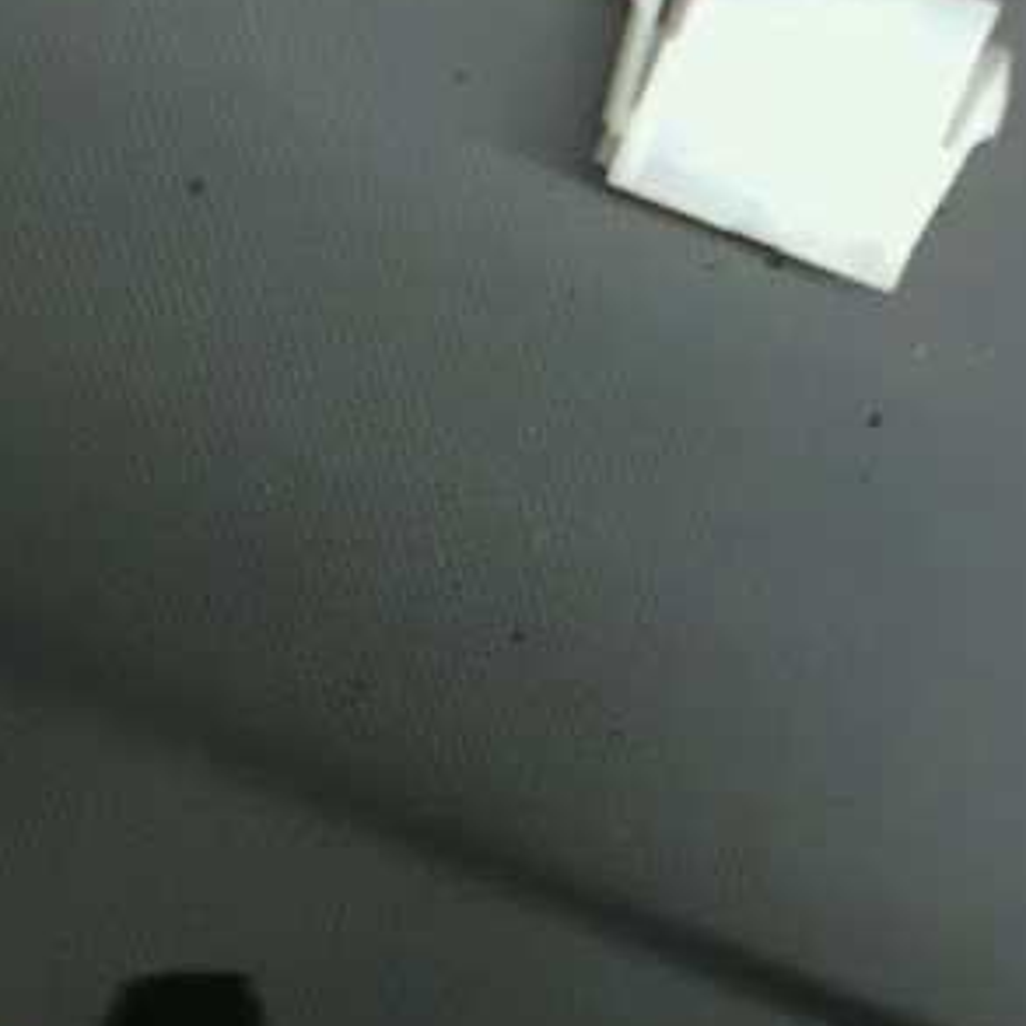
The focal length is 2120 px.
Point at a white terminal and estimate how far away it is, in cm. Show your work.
Pixel: (807, 85)
Endpoints: (628, 20), (969, 157)
Span in the image = √((969 - 628)² + (157 - 20)²) = 367 px
Physical span ≈ 3.0 cm
Depth = focal length × physical span / span in the image = 2120 × 3.0 / 367 = 17.3 cm
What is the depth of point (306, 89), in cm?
17.3
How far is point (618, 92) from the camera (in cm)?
16.9
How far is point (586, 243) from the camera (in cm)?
17.8
